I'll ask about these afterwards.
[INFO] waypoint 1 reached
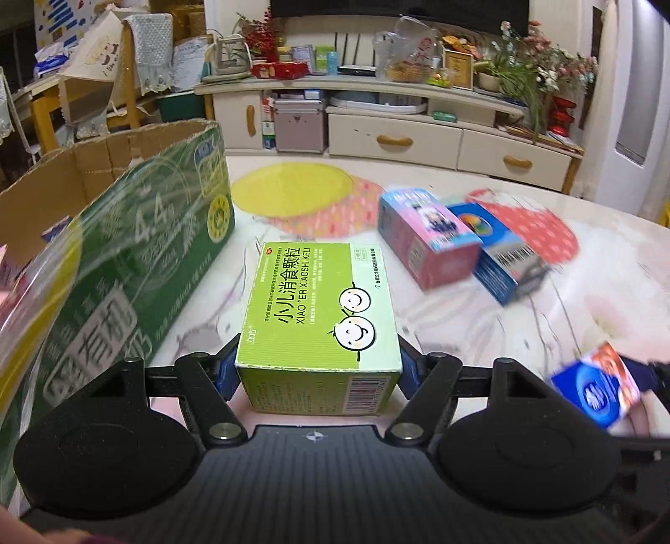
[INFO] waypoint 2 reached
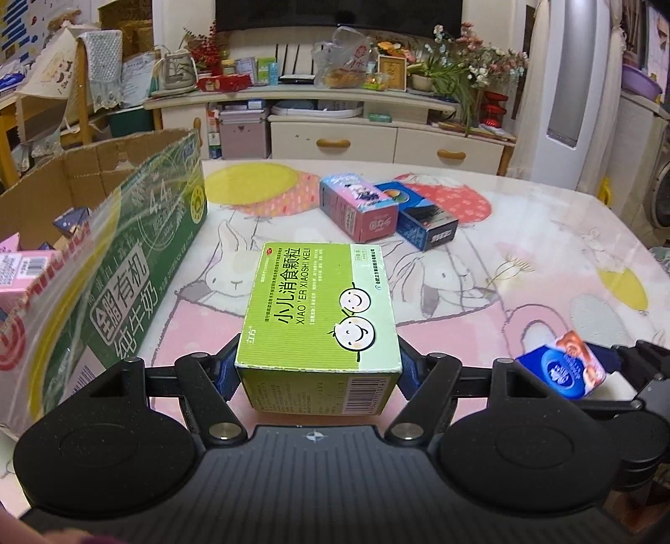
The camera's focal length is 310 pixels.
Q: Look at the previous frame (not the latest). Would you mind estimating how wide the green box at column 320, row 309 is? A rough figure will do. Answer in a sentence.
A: Edge to edge, the green box at column 320, row 309 spans 0.06 m.
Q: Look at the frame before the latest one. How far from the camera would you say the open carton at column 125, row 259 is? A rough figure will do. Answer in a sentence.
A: From where the picture was taken, the open carton at column 125, row 259 is about 0.13 m away.
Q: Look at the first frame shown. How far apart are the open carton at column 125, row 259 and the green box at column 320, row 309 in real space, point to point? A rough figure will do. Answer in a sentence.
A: A straight line from the open carton at column 125, row 259 to the green box at column 320, row 309 would be 0.10 m long.
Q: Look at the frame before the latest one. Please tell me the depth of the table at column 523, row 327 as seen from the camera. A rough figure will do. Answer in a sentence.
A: In camera coordinates, the table at column 523, row 327 has a depth of 0.18 m.
